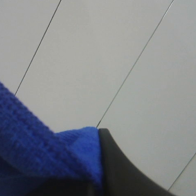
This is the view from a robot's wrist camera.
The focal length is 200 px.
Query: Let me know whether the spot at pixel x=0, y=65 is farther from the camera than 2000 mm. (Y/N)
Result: N
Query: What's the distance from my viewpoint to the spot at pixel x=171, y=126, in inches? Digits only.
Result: 28.1
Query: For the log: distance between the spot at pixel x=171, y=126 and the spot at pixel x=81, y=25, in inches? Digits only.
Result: 18.6
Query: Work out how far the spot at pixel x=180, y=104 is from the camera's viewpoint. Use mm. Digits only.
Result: 692
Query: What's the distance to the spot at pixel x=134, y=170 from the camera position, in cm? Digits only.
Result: 7.7
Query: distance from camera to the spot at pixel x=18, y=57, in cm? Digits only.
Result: 81.4
